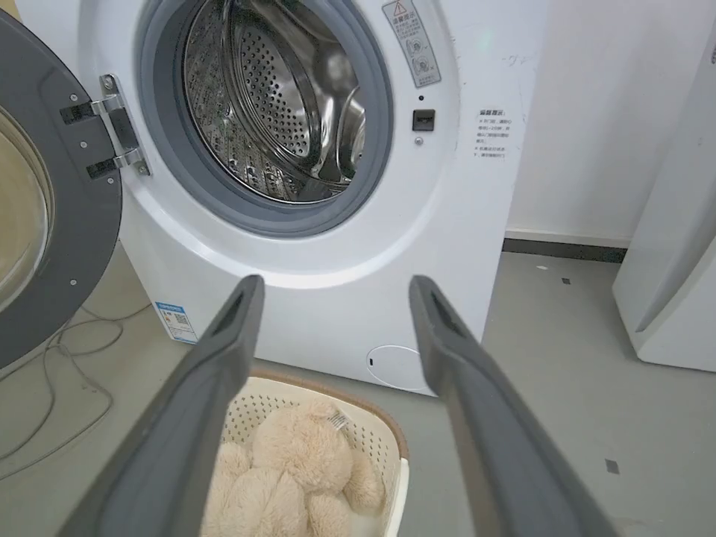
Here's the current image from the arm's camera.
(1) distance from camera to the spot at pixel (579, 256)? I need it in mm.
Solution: 958 millimeters
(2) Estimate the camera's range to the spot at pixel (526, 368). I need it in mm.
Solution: 713 millimeters
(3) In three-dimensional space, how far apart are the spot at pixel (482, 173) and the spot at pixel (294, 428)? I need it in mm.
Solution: 394 millimeters
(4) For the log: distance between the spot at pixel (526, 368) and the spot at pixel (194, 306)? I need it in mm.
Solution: 633 millimeters
